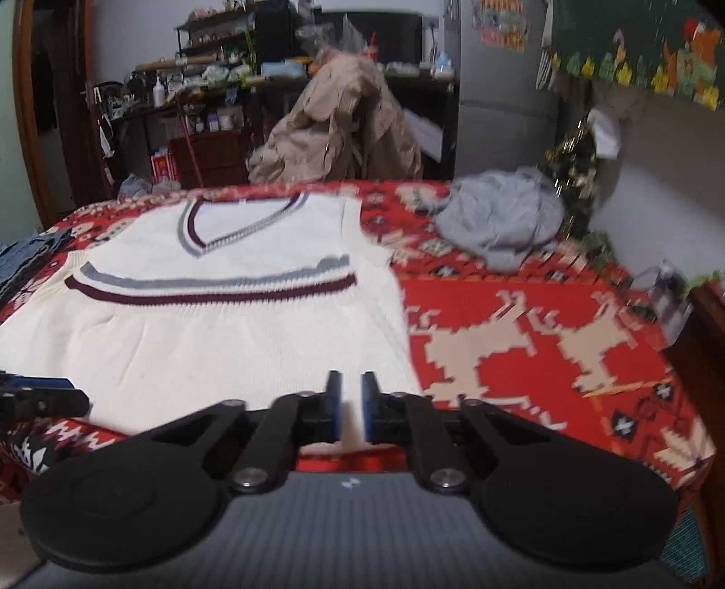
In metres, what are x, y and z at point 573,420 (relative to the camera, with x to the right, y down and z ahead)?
(0.145, 0.079, 0.172)

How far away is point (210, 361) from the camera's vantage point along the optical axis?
21.7 cm

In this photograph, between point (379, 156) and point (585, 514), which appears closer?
point (585, 514)

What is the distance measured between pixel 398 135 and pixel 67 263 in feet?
3.423

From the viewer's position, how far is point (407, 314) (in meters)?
0.268

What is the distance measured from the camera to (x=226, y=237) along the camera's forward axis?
0.388 m

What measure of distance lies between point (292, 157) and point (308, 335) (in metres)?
0.927

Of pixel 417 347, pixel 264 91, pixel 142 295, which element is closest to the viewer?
pixel 417 347

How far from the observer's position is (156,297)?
0.283 meters

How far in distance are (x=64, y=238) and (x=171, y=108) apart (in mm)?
1635

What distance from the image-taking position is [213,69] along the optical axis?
1496mm

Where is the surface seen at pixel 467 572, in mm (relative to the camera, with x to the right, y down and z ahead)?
(16, 38, 33)

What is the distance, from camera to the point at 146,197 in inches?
23.31

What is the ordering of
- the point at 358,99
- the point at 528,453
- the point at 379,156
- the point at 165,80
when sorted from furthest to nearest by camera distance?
the point at 165,80, the point at 379,156, the point at 358,99, the point at 528,453

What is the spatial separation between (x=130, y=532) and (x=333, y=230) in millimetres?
371

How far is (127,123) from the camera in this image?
6.155ft

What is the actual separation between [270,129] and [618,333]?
1.801 meters

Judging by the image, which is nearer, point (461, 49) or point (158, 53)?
point (461, 49)

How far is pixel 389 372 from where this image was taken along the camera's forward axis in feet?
0.667

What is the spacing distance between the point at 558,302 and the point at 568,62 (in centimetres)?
116.6

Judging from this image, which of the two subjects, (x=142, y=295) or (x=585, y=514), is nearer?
(x=585, y=514)

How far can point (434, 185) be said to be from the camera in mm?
558

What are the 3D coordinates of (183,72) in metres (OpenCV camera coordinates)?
(-1.036, -1.409, 1.567)
